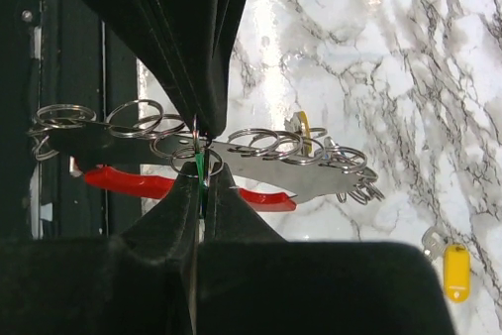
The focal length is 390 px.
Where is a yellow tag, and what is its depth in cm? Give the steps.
Position in the image: (455, 253)
Edge pixels: (456, 244), (456, 302)
Size in pixels = 302 − 244 = 58 px
Real size ≈ 5.0 cm
Distance = focal length × real size / size in pixels = 390 × 5.0 / 58 = 33.6 cm
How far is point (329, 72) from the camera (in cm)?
38.9
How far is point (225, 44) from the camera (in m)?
0.147
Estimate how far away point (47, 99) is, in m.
0.390
